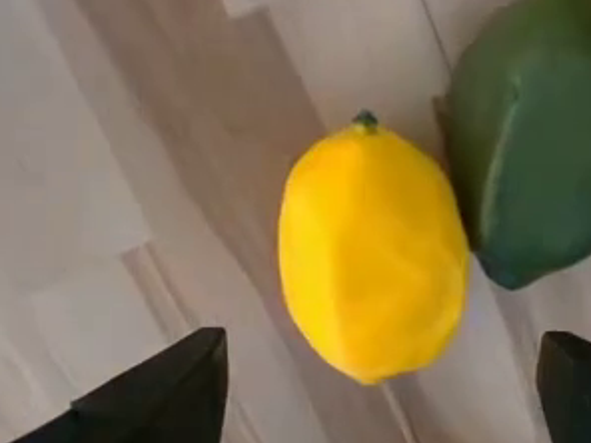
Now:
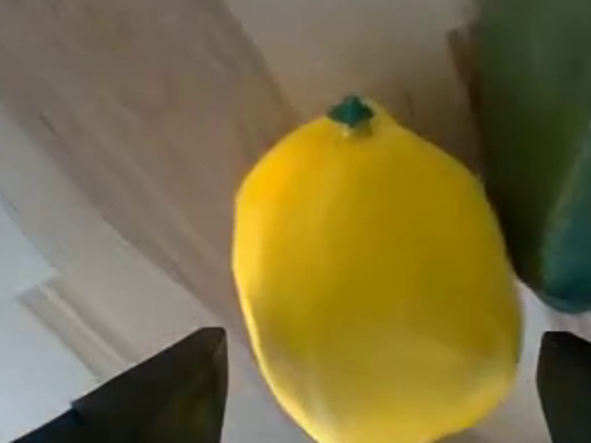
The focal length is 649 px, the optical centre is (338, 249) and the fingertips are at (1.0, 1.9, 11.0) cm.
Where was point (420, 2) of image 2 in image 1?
[414, 77]
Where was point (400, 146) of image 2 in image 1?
[395, 142]
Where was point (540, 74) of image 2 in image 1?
[478, 113]
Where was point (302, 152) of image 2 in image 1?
[335, 144]
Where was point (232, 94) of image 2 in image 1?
[291, 127]
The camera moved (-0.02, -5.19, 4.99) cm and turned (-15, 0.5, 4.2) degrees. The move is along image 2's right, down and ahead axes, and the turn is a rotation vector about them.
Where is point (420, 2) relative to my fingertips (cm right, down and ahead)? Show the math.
Match in image 1: (414, 77)
Lens distortion: small
Corrected for the turn = (414, 77) rotated by (15, -0.5, -4.2) degrees = (396, -129)
Disparity in y = -129 - 2 = -131 px
Pixels from centre = -129 - 249 = -378 px
Depth = (focal length * move down - pixels from centre * move ahead) / disparity = (649 * (-5.19) - (-378) * 4.99) / (-131) = (-3368.31 - (-1886.22)) / (-131) = -1482.09 / (-131) = 11.3 cm
Right of the camera = (x - centre x) * depth / focal length = (420 - 338) * 11.3 / 649 = 1.4 cm
Down from the camera = (y - centre y) * depth / focal length = (2 - 249) * 11.3 / 649 = -4.3 cm
Offset = (right, down, depth) - fingertips = (1.4, -4.3, 11.3) - (1.0, 1.9, 11.0) = (0.4, -6.2, 0.3) cm
Is that point where the fingertips would close? no
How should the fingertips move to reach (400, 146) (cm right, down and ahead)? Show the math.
Match in image 1: (395, 142)
Lens distortion: small
Corrected for the turn = (395, 142) rotated by (15, -0.5, -4.2) degrees = (379, -49)
Disparity in y = -49 - 146 = -195 px
Pixels from centre = -49 - 249 = -298 px
Depth = (focal length * move down - pixels from centre * move ahead) / disparity = (649 * (-5.19) - (-298) * 4.99) / (-195) = (-3368.31 - (-1487.02)) / (-195) = -1881.29 / (-195) = 9.6 cm
Right of the camera = (x - centre x) * depth / focal length = (400 - 338) * 9.6 / 649 = 0.9 cm
Down from the camera = (y - centre y) * depth / focal length = (146 - 249) * 9.6 / 649 = -1.5 cm
Offset = (right, down, depth) - fingertips = (0.9, -1.5, 9.6) - (1.0, 1.9, 11.0) = (-0.1, -3.4, -1.4) cm
Is that point where the fingertips would close? no
